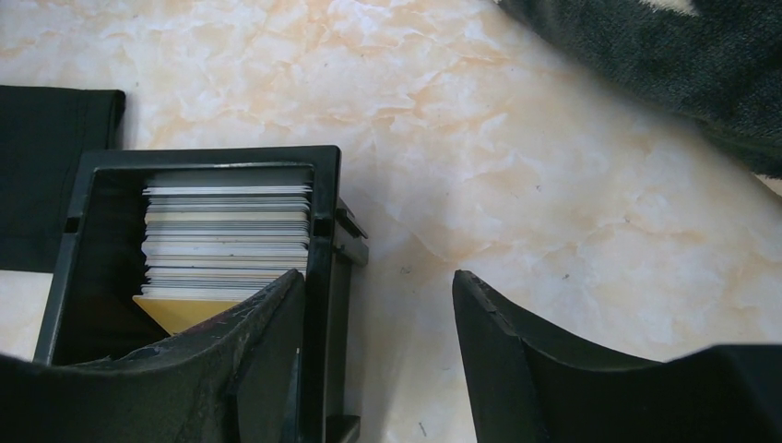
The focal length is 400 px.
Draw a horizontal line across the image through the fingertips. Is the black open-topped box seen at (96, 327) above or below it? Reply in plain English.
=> In the image, the black open-topped box seen at (96, 327) is below the fingertips.
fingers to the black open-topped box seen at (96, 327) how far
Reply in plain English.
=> About 13.2 cm from the black open-topped box.
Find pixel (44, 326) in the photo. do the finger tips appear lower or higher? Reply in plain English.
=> The finger tips are higher in the photo.
